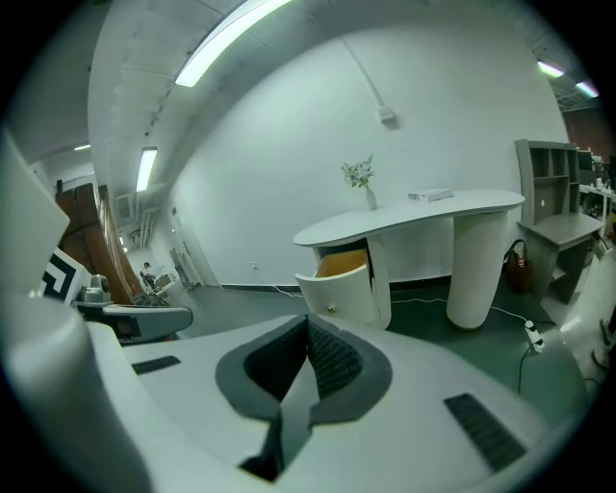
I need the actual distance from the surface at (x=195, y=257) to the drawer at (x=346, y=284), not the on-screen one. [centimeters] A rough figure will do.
343 cm
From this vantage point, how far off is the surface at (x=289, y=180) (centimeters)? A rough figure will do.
118 cm
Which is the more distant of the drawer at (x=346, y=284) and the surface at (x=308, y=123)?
the surface at (x=308, y=123)
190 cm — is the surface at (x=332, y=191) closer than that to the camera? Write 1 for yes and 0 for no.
1
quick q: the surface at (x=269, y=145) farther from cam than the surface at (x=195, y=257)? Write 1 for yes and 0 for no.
0
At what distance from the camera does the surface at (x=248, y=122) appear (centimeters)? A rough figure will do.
111 cm
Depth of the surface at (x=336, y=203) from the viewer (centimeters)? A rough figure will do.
109 cm
